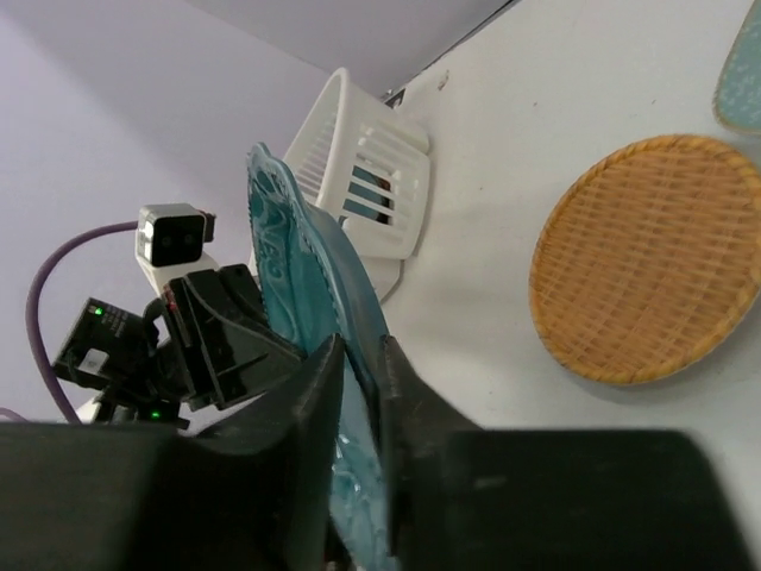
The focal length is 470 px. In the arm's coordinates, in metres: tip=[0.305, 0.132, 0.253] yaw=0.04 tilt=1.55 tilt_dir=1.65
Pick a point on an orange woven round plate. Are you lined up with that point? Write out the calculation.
Orange woven round plate: at (646, 268)
Where the gripper would land, going straight down: (757, 460)
Error right in the picture ≈ -0.006 m
Error up in the picture ≈ 0.129 m
Picture right, in the arm's axes = (cos(yaw), sin(yaw)) = (cos(0.04), sin(0.04)) = (0.999, 0.040)
Picture up, in the arm's axes = (-sin(yaw), cos(yaw)) = (-0.040, 0.999)
Move = error right · picture right + error up · picture up = -0.006 · (0.999, 0.040) + 0.129 · (-0.040, 0.999) = (-0.011, 0.129) m
Target = tip + move = (0.305, 0.132) + (-0.011, 0.129) = (0.294, 0.261) m
Length of the move = √((-0.011)² + 0.129²) = 0.129 m
Lined up (within 0.02 m)? 0.129 ≥ 0.02, so no
